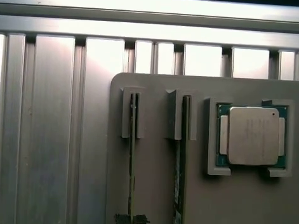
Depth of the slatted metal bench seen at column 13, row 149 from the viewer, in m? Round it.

0.20 m, roughly.

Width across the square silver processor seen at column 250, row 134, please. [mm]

Looks like 39 mm.

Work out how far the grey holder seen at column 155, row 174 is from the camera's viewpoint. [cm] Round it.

Depth: 20 cm.

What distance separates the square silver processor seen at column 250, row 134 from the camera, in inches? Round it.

7 in from the camera.

